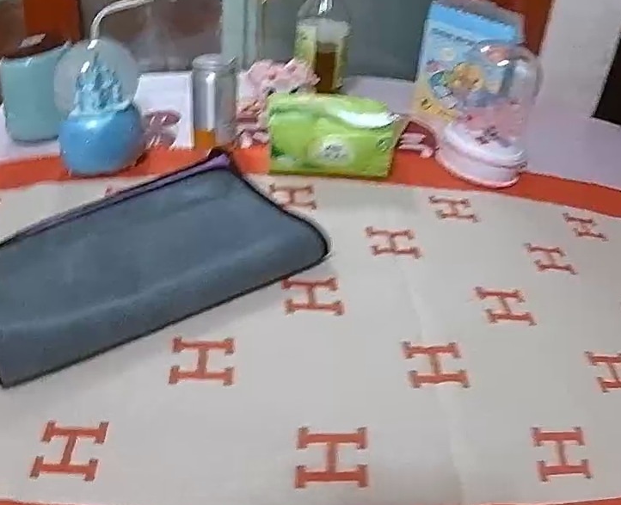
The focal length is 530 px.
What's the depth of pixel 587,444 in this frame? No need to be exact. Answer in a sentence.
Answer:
From where the picture was taken, pixel 587,444 is about 14 in away.
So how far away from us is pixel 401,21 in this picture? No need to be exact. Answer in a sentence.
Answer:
Pixel 401,21 lies at roughly 35 in from the camera.
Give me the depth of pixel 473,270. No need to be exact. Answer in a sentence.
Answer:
The z-distance from the camera to pixel 473,270 is 19 in.
